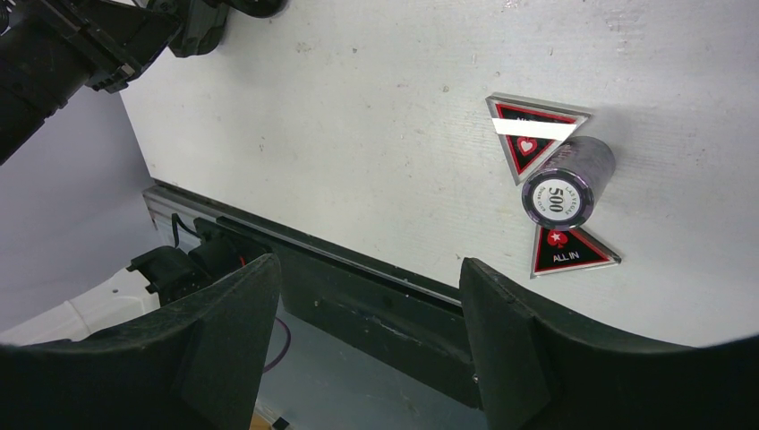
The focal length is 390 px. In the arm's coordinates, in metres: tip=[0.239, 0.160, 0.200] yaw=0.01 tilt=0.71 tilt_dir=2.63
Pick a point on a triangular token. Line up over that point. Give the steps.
Triangular token: pixel (567, 250)
Going straight down, the gripper lands at: (527, 131)
Error right in the image ~ 0.049 m
Error up in the image ~ -0.084 m
Image right, in the arm's axes = (cos(yaw), sin(yaw)) = (cos(0.01), sin(0.01)) = (1.000, 0.010)
Image up, in the arm's axes = (-sin(yaw), cos(yaw)) = (-0.010, 1.000)
Move = error right * image right + error up * image up = 0.049 * (1.000, 0.010) + (-0.084) * (-0.010, 1.000) = (0.050, -0.084) m
Target = tip + move = (0.239, 0.160) + (0.050, -0.084) = (0.289, 0.076) m
Distance to move = sqrt(0.050**2 + (-0.084)**2) = 0.098 m
Lined up before moving (within 0.02 m)? 0.098 >= 0.02, so no
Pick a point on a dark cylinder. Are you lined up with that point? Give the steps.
Dark cylinder: pixel (562, 190)
Going straight down, the gripper lands at: (527, 131)
Error right in the image ~ 0.042 m
Error up in the image ~ -0.008 m
Image right, in the arm's axes = (cos(yaw), sin(yaw)) = (cos(0.01), sin(0.01)) = (1.000, 0.010)
Image up, in the arm's axes = (-sin(yaw), cos(yaw)) = (-0.010, 1.000)
Move = error right * image right + error up * image up = 0.042 * (1.000, 0.010) + (-0.008) * (-0.010, 1.000) = (0.042, -0.008) m
Target = tip + move = (0.239, 0.160) + (0.042, -0.008) = (0.281, 0.152) m
Distance to move = sqrt(0.042**2 + (-0.008)**2) = 0.043 m
Lined up (within 0.02 m)? 0.043 >= 0.02, so no
